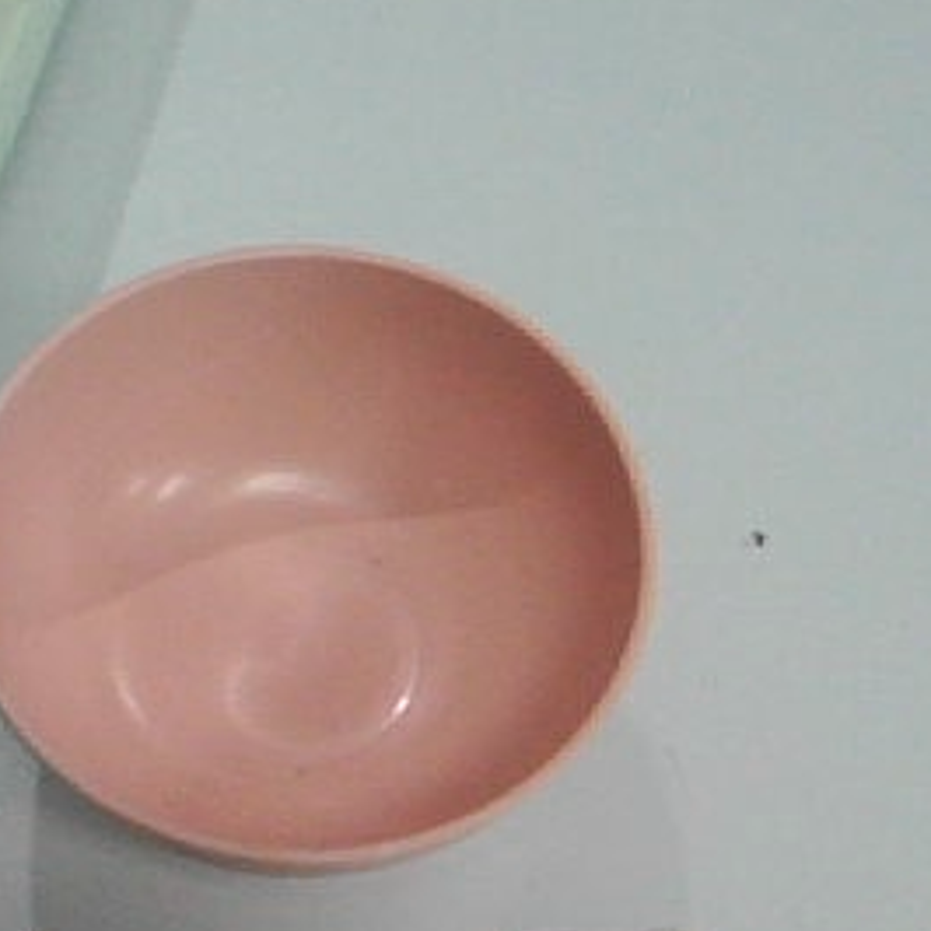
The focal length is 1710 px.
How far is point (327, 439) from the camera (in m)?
0.36
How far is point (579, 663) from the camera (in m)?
0.34
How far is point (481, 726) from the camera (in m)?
0.35
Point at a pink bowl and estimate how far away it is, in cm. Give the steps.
Pixel: (306, 533)
Endpoints: (71, 780), (526, 325)
Size in the image = √((526 - 71)² + (780 - 325)²) = 643 px
Real size ≈ 12.9 cm
Depth = focal length · real size / size in the image = 1710 · 12.9 / 643 = 34.3 cm
